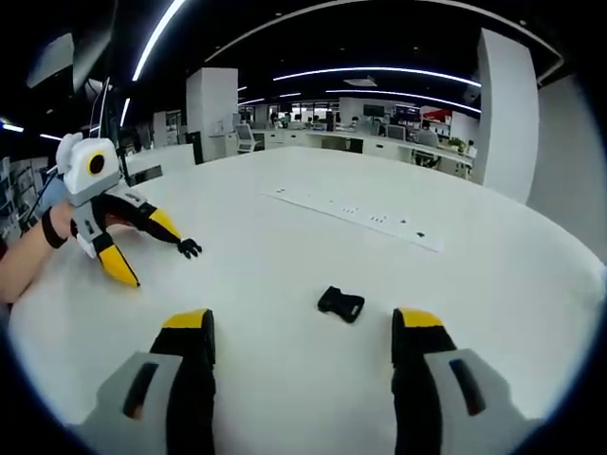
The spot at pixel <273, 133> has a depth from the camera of 2733 millimeters.
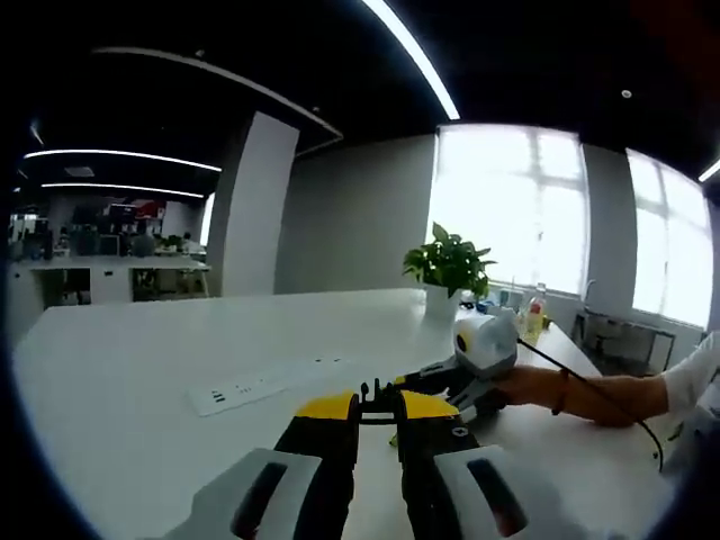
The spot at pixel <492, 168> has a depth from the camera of 2086 millimeters.
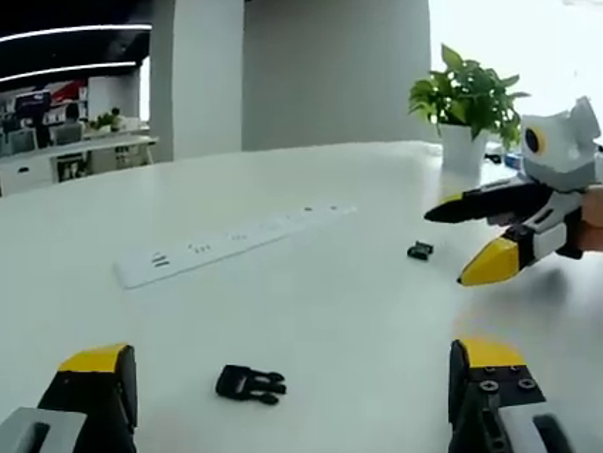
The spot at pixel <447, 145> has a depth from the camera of 788 millimeters.
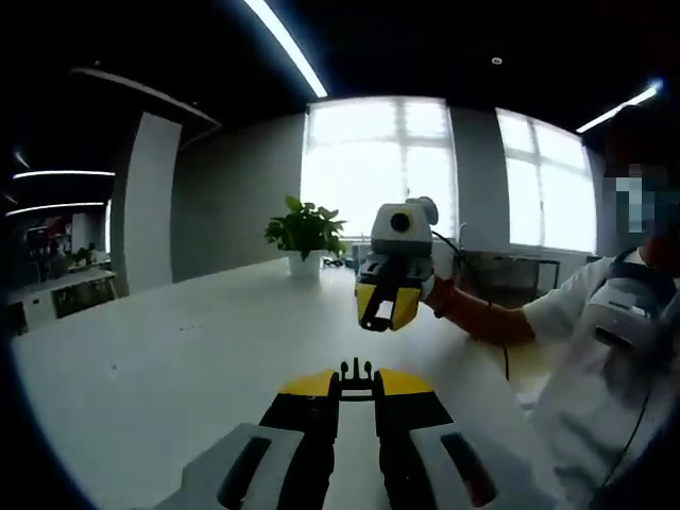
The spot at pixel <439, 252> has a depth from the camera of 2195 millimeters.
